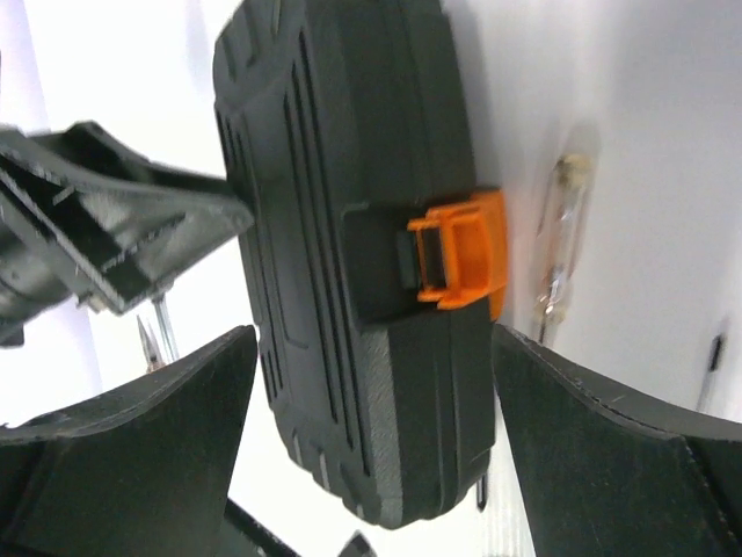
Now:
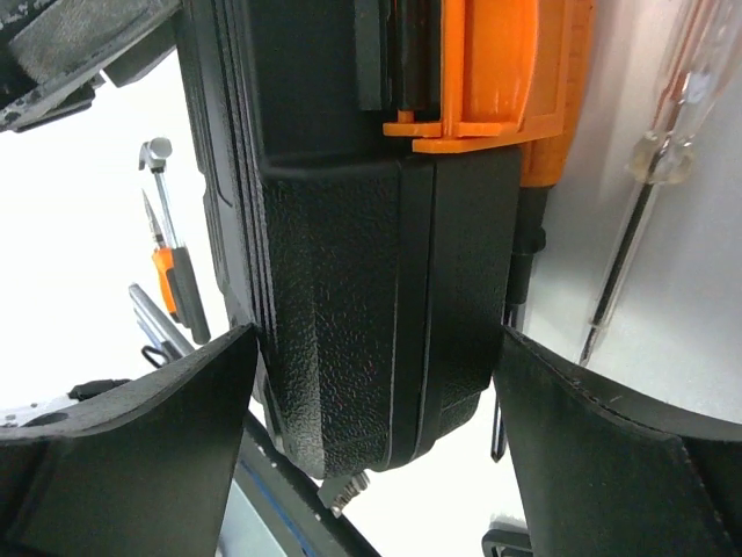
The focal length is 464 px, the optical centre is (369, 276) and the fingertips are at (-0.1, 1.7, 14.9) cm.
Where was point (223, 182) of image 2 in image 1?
[294, 331]
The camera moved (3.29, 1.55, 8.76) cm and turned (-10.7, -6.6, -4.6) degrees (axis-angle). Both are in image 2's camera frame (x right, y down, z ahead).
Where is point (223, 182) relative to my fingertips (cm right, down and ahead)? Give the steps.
Match in image 1: (294, 331)
Lens distortion: small
Without the rotation = (294, 331) rotated by (10.7, 6.6, 4.6) degrees = (348, 240)
Shift in x = 348 - 223 = 125 px
Pixels from centre = 348 - 369 = -21 px
Depth = (focal length × move right - pixels from centre × move ahead) / shift = (464 × 3.29 - (-21) × 8.76) / 125 = (1526.56 - (-183.96)) / 125 = 1710.52 / 125 = 13.7 cm
Right of the camera = (x - centre x) × depth / focal length = (223 - 369) × 13.7 / 464 = -4.3 cm
Down from the camera = (y - centre y) × depth / focal length = (182 - 276) × 13.7 / 464 = -2.8 cm
Offset = (right, down, depth) - fingertips = (-4.3, -2.8, 13.7) - (-0.1, 1.7, 14.9) = (-4.2, -4.5, -1.2) cm
Would the fingertips close on that exact spot? no
